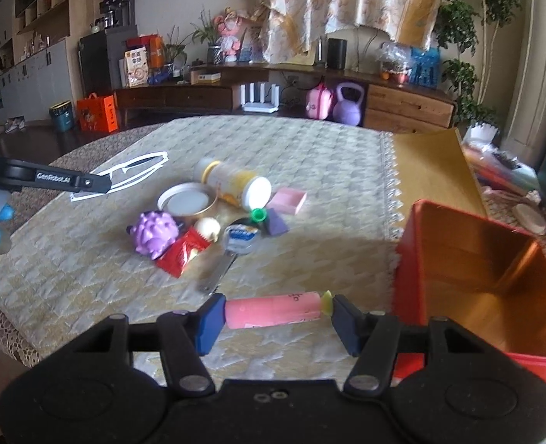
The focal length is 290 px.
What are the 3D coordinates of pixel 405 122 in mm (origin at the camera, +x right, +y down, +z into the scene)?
(746, -571, 1446)

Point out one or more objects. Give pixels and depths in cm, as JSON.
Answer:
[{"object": "tablecloth", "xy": [93, 278], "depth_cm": 26.7}, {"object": "red box", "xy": [484, 275], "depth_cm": 27.8}]

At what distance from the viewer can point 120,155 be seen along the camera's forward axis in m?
0.52

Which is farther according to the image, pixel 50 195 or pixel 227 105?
pixel 227 105

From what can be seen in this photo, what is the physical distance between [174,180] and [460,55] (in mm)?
1761

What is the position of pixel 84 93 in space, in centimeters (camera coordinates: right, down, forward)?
(-184.3, -127.5, 217.1)

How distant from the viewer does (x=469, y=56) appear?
3.921 feet

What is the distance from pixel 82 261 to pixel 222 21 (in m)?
2.04

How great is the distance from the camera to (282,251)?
31.0cm

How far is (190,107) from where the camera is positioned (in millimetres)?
1886

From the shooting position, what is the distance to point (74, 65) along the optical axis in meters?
2.05

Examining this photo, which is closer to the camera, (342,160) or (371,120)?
(342,160)

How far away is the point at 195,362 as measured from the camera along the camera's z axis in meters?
0.06

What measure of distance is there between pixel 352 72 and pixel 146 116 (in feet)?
5.49

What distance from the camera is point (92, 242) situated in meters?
0.31

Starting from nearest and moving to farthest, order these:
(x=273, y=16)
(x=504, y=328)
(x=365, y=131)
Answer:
1. (x=504, y=328)
2. (x=365, y=131)
3. (x=273, y=16)

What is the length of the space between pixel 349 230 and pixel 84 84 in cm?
292.9

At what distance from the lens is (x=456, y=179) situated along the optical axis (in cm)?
46.4
